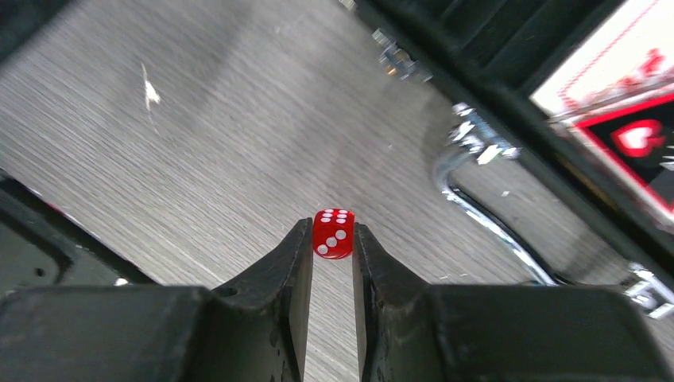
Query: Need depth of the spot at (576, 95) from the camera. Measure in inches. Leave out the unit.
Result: 5.5
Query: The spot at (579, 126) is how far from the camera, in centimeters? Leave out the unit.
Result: 13.5
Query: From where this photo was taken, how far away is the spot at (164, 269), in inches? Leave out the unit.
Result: 8.5
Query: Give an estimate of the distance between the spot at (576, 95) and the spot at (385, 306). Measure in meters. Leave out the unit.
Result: 0.130
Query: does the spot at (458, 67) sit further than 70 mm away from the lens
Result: Yep.
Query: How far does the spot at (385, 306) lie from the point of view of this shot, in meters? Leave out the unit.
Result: 0.065
